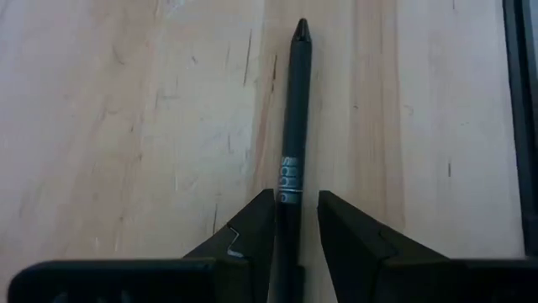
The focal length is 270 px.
In the gripper's forward direction, the gap from the tips to the dark pen at <292, 126> measures 1cm.
In the end effector frame, the vertical misalignment between the approach axis and the dark pen at <292, 126> is 3cm up.
